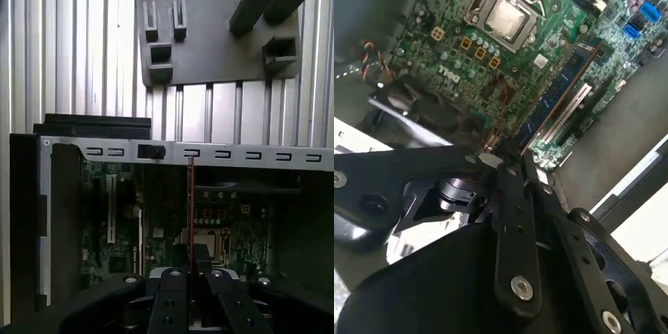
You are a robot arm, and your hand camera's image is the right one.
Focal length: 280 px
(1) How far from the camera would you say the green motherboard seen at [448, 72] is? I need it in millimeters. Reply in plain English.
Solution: The green motherboard seen at [448, 72] sits 322 mm from the camera.
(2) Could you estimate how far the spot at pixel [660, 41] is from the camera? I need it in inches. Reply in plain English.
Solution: The estimated depth of the spot at pixel [660, 41] from the camera is 11.5 in.
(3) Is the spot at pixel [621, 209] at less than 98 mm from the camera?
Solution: no
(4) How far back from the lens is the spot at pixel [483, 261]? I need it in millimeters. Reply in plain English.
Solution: The spot at pixel [483, 261] has a depth from the camera of 74 mm.
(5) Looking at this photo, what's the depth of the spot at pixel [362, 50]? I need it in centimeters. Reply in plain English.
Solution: The distance between the lens and the spot at pixel [362, 50] is 25.0 cm.
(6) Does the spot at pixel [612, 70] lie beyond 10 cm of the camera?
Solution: yes
